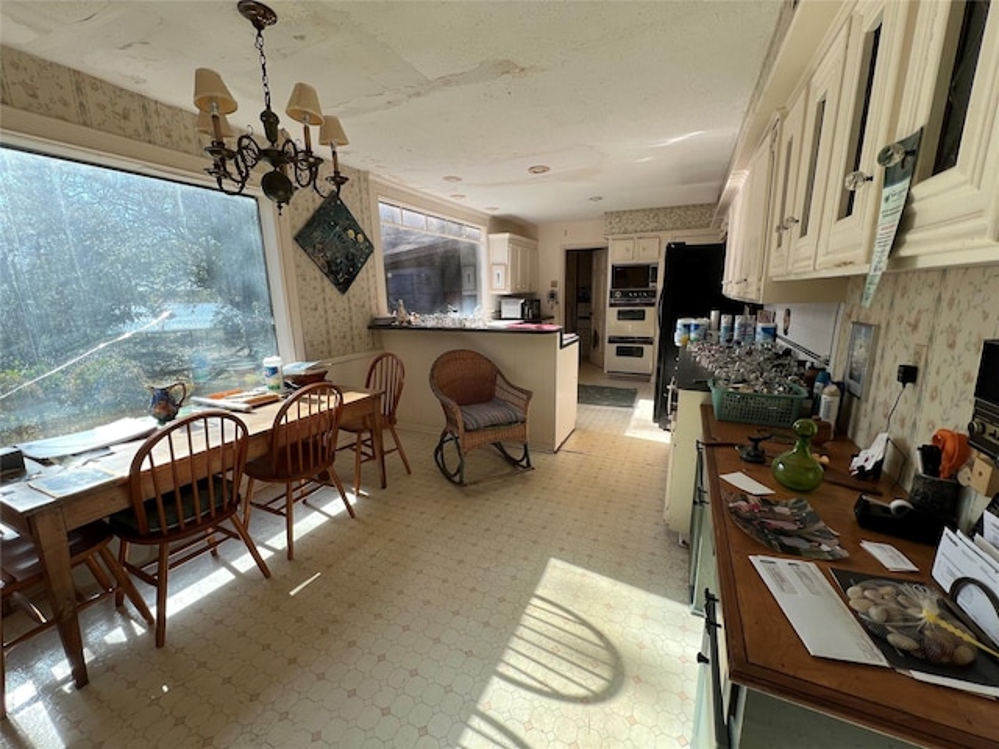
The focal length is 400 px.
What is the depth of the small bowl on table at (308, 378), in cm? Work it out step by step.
Opposite edges: (284, 380), (328, 372)
Physical size ≈ 31.8 cm
Apparent size = sqrt((328 - 284)^2 + (380 - 372)^2) = 45 px
Depth = focal length * physical size / apparent size = 400 * 31.8 / 45 = 282.7 cm
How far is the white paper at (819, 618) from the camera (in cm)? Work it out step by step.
Opposite edges: (748, 557), (889, 665)
Physical size ≈ 32.0 cm
Apparent size = sqrt((889 - 748)^2 + (665 - 557)^2) = 178 px
Depth = focal length * physical size / apparent size = 400 * 32.0 / 178 = 71.9 cm
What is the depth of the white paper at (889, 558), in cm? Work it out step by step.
Opposite edges: (860, 542), (918, 571)
Physical size ≈ 13.8 cm
Apparent size = sqrt((918 - 860)^2 + (571 - 542)^2) = 65 px
Depth = focal length * physical size / apparent size = 400 * 13.8 / 65 = 84.9 cm
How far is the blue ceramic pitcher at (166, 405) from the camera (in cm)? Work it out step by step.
Opposite edges: (167, 384), (167, 423)
Physical size ≈ 20.5 cm
Apparent size = 423 - 384 = 39 px
Depth = focal length * physical size / apparent size = 400 * 20.5 / 39 = 210.3 cm
